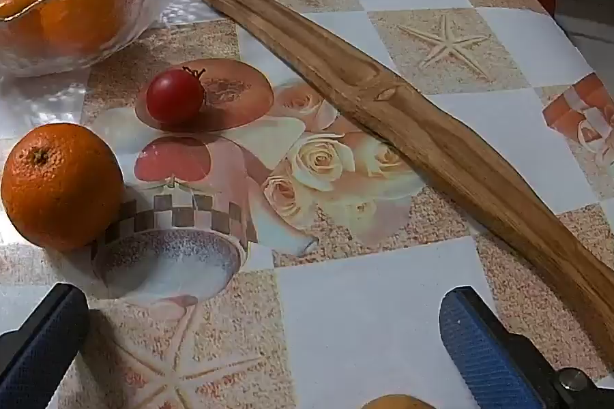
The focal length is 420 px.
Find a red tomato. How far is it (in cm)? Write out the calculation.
Location: (176, 93)
Edges: (145, 96), (205, 96)
Span in pixels = 205 - 145 = 60 px
True span ≈ 2.1 cm
Distance = focal length · true span / span in pixels = 420 · 2.1 / 60 = 14.7 cm
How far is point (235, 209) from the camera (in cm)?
13.2
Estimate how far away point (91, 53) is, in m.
0.154
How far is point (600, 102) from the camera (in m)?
0.160
